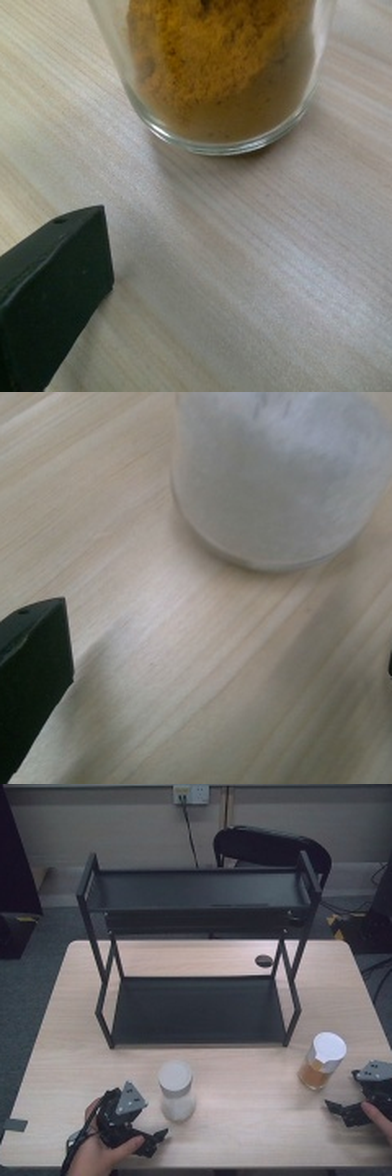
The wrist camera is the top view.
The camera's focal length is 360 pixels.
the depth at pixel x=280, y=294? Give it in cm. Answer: 10.4 cm
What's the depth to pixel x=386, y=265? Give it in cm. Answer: 10.3 cm
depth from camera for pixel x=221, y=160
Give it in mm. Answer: 128 mm
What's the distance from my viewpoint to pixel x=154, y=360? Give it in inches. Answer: 4.0 in
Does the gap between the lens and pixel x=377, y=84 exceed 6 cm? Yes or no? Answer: yes
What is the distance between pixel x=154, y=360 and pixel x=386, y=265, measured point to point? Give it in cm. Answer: 7.4 cm
